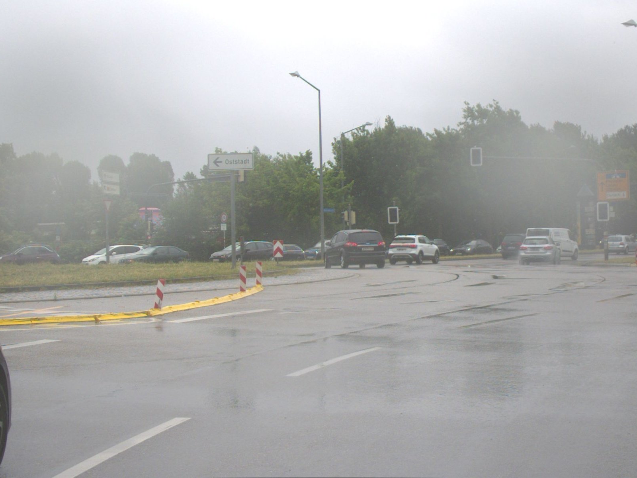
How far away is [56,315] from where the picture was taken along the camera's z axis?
2158 cm

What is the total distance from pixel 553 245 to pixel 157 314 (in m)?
47.3

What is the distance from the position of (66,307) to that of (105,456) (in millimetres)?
14402

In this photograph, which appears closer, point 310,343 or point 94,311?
point 94,311

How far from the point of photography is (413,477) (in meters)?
8.12

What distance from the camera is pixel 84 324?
19954mm

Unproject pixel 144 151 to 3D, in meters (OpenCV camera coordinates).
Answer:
(-4.68, -2.34, 36.72)

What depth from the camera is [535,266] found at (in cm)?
6654

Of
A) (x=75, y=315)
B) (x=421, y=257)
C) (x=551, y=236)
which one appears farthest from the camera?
(x=421, y=257)

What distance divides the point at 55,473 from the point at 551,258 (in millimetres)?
59670

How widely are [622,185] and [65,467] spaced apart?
2506 inches

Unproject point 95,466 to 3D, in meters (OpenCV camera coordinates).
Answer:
(-1.37, 1.39, 8.41)

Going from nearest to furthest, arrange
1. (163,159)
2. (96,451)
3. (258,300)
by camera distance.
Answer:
(96,451) < (258,300) < (163,159)

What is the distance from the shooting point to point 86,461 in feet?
28.4

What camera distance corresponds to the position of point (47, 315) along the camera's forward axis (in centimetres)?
2152

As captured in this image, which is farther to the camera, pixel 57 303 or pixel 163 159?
pixel 163 159

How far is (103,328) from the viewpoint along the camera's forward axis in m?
19.0

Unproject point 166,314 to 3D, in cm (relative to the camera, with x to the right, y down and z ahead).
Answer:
(-240, 118, 2152)

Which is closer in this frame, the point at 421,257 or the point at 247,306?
the point at 247,306

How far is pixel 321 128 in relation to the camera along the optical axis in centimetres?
3686

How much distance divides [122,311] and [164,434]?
1284 cm

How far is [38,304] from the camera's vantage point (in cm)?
2433

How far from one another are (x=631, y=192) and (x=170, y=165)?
125ft
